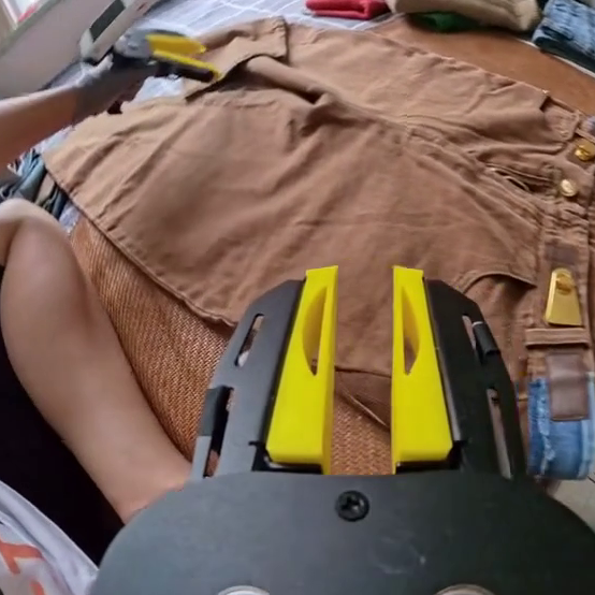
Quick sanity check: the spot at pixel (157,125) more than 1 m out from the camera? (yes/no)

no

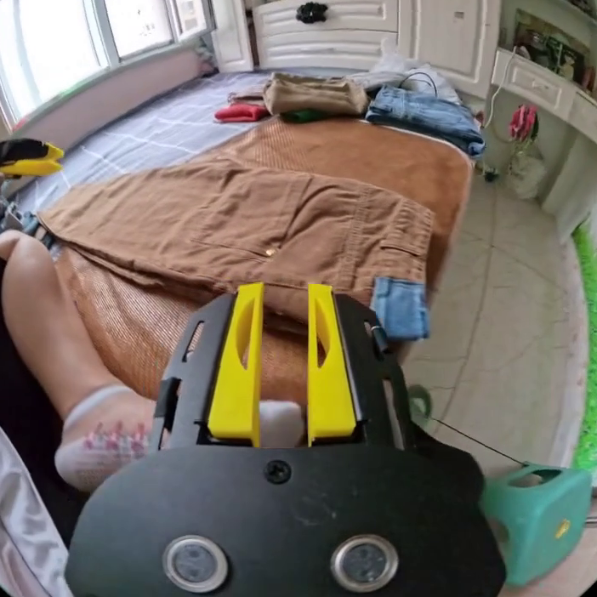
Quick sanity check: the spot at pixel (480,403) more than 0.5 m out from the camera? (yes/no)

yes

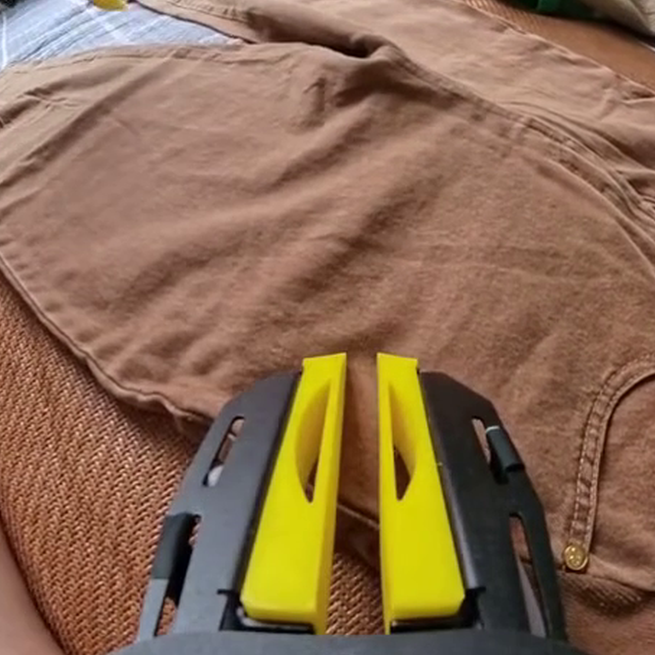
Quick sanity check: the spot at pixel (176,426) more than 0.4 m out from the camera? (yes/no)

no

